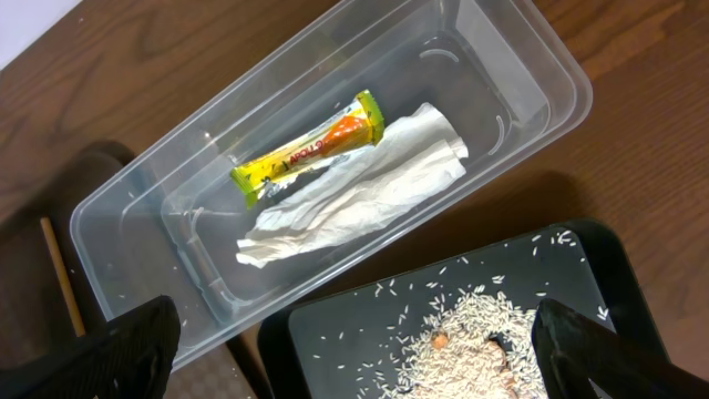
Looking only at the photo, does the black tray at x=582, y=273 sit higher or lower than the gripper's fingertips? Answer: higher
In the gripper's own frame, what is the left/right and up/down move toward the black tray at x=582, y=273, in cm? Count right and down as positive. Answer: 17.3, 9.2
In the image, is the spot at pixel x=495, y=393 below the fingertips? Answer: yes
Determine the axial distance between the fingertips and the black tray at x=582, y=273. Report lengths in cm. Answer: 15.0
